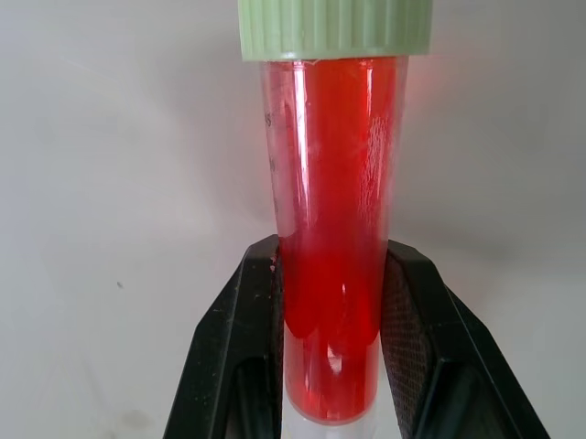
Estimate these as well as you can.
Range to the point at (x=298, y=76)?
around 6.6 cm

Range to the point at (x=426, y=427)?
around 6.6 cm

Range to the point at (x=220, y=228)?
around 11.0 cm

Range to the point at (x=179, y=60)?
around 9.5 cm

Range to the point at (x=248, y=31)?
around 6.7 cm

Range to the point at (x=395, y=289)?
around 8.2 cm

